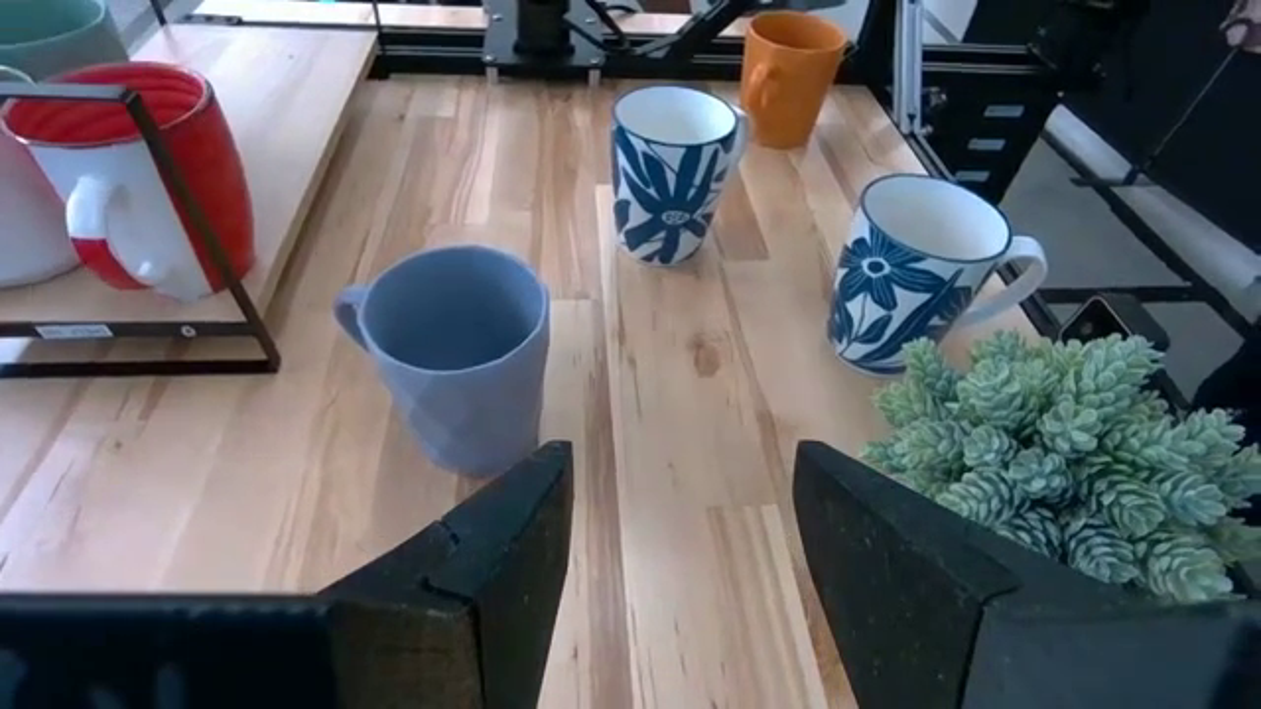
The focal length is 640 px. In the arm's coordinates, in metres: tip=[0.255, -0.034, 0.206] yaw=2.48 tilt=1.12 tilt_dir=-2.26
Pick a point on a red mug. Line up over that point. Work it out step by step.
Red mug: pixel (142, 249)
Where the gripper would land: below the picture
Offset right in the picture ~ -0.246 m
Offset up in the picture ~ 0.194 m
Picture right, in the arm's axes = (cos(yaw), sin(yaw)) = (cos(2.48), sin(2.48)) = (-0.789, 0.614)
Picture up, in the arm's axes = (-sin(yaw), cos(yaw)) = (-0.614, -0.789)
Move = offset right * picture right + offset up * picture up = -0.246 * (-0.789, 0.614) + 0.194 * (-0.614, -0.789) = (0.075, -0.304) m
Goal = tip + move = (0.255, -0.034) + (0.075, -0.304) = (0.330, -0.338) m
Length of the move = sqrt(0.075**2 + (-0.304)**2) = 0.313 m
Lined up to begin with (within 0.02 m)? 0.313 >= 0.02, so no
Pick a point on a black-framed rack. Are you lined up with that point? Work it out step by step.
Black-framed rack: pixel (99, 327)
Where the gripper would land: below the picture
Offset right in the picture ~ -0.300 m
Offset up in the picture ~ 0.197 m
Picture right, in the arm's axes = (cos(yaw), sin(yaw)) = (cos(2.48), sin(2.48)) = (-0.789, 0.614)
Picture up, in the arm's axes = (-sin(yaw), cos(yaw)) = (-0.614, -0.789)
Move = offset right * picture right + offset up * picture up = -0.300 * (-0.789, 0.614) + 0.197 * (-0.614, -0.789) = (0.116, -0.340) m
Goal = tip + move = (0.255, -0.034) + (0.116, -0.340) = (0.371, -0.374) m
Length of the move = sqrt(0.116**2 + (-0.340)**2) = 0.359 m
Lined up (within 0.02 m)? 0.359 >= 0.02, so no
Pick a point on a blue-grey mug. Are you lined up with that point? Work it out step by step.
Blue-grey mug: pixel (448, 316)
Where the gripper would land: below the picture
Offset right in the picture ~ -0.105 m
Offset up in the picture ~ 0.201 m
Picture right, in the arm's axes = (cos(yaw), sin(yaw)) = (cos(2.48), sin(2.48)) = (-0.789, 0.614)
Picture up, in the arm's axes = (-sin(yaw), cos(yaw)) = (-0.614, -0.789)
Move = offset right * picture right + offset up * picture up = -0.105 * (-0.789, 0.614) + 0.201 * (-0.614, -0.789) = (-0.041, -0.223) m
Goal = tip + move = (0.255, -0.034) + (-0.041, -0.223) = (0.214, -0.257) m
Length of the move = sqrt((-0.041)**2 + (-0.223)**2) = 0.227 m
Lined up (within 0.02 m)? 0.227 >= 0.02, so no
